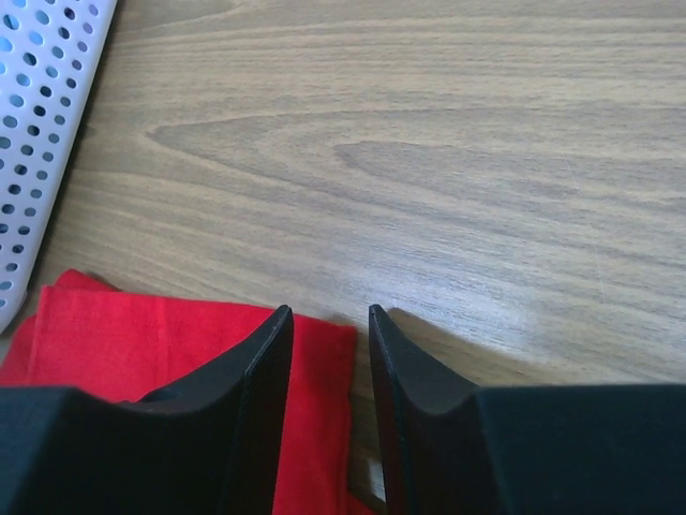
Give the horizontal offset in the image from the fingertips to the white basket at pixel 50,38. Left 15.1 centimeters
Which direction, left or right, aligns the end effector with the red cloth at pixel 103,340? Left
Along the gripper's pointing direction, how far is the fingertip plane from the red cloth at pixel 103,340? 1.9 centimeters
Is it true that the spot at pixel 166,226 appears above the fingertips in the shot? Yes
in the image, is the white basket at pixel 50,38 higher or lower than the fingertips Higher
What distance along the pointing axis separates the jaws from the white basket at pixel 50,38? 15.4 centimeters
